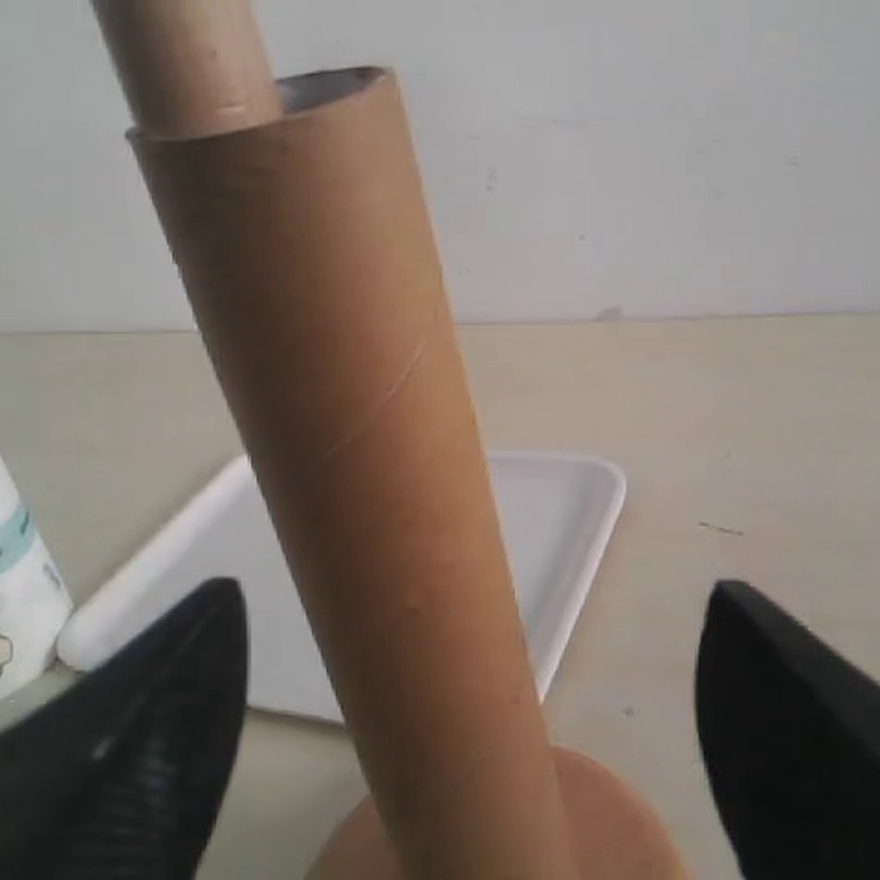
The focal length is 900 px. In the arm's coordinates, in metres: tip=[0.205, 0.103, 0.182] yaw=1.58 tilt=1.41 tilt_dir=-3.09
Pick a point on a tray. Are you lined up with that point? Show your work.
Tray: at (561, 499)
Where the gripper would land if lowered straight down: below the picture
Offset right in the picture ≈ -0.001 m
Offset up in the picture ≈ 0.304 m
Picture right, in the arm's axes = (cos(yaw), sin(yaw)) = (cos(1.58), sin(1.58)) = (-0.009, 1.000)
Picture up, in the arm's axes = (-sin(yaw), cos(yaw)) = (-1.000, -0.009)
Move = offset right * picture right + offset up * picture up = -0.001 * (-0.009, 1.000) + 0.304 * (-1.000, -0.009) = (-0.304, -0.004) m
Target = tip + move = (0.205, 0.103) + (-0.304, -0.004) = (-0.099, 0.099) m
Distance to move = sqrt((-0.304)^2 + (-0.004)^2) = 0.304 m
Lined up (within 0.02 m)? 0.304 >= 0.02, so no
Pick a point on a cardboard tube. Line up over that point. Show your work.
Cardboard tube: at (296, 220)
Where the gripper would land if lowered straight down: below the picture
Offset right in the picture ≈ -0.021 m
Offset up in the picture ≈ 0.059 m
Picture right, in the arm's axes = (cos(yaw), sin(yaw)) = (cos(1.58), sin(1.58)) = (-0.009, 1.000)
Picture up, in the arm's axes = (-sin(yaw), cos(yaw)) = (-1.000, -0.009)
Move = offset right * picture right + offset up * picture up = -0.021 * (-0.009, 1.000) + 0.059 * (-1.000, -0.009) = (-0.059, -0.022) m
Target = tip + move = (0.205, 0.103) + (-0.059, -0.022) = (0.146, 0.081) m
Distance to move = sqrt((-0.059)^2 + (-0.022)^2) = 0.063 m
Lined up already (within 0.02 m)? 0.063 >= 0.02, so no
